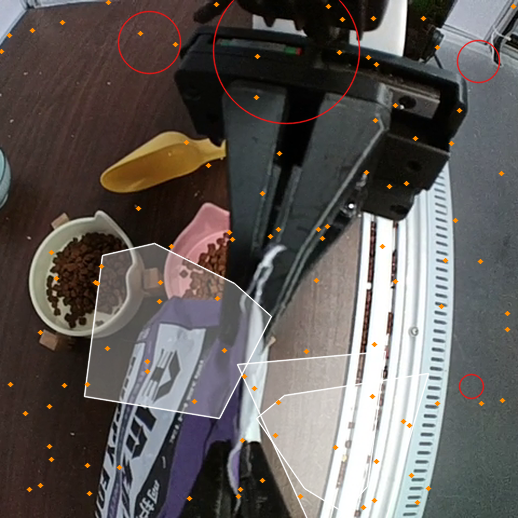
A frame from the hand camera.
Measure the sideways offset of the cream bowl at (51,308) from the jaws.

Best guess: 205 mm left.

